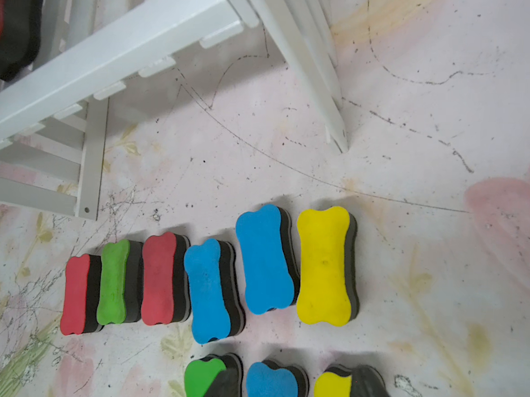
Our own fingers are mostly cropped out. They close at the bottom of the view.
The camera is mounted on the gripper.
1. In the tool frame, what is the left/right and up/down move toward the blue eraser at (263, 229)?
left: 2.1 centimetres / down: 2.1 centimetres
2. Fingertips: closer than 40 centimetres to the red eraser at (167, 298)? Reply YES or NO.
YES
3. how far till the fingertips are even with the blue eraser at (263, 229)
around 13.2 centimetres
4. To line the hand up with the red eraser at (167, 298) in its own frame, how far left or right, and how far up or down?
left: 10.2 centimetres / down: 8.1 centimetres
